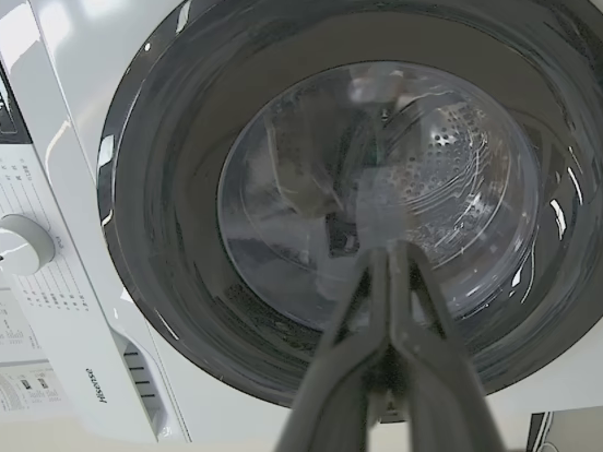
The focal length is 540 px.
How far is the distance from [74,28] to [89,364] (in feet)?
1.305

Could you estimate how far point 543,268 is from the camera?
524mm

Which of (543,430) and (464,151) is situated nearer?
(464,151)

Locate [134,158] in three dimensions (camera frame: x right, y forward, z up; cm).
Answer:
(-13.8, 47.7, 5.7)

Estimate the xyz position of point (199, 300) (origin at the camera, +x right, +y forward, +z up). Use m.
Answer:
(-0.101, 0.566, -0.075)

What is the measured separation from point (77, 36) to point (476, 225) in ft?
1.332

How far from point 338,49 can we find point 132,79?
16.2 centimetres

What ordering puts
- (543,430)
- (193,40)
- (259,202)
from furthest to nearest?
(543,430) > (259,202) > (193,40)

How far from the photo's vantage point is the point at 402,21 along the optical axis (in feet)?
1.355

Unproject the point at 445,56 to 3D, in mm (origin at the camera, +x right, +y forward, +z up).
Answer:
(118, 429, 141)

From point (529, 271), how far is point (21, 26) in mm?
514

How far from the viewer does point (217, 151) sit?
0.490m

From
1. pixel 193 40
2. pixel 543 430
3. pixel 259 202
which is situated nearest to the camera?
pixel 193 40

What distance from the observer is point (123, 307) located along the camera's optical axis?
624 mm

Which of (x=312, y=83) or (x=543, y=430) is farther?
(x=543, y=430)

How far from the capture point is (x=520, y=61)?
423 mm

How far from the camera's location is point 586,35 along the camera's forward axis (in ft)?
1.311

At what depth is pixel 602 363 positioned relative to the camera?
61.4 centimetres

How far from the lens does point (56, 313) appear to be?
645 millimetres

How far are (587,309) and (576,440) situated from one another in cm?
110.6

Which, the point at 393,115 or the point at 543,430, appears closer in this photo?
the point at 393,115

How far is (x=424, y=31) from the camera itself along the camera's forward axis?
0.416 meters

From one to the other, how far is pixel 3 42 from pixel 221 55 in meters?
0.193
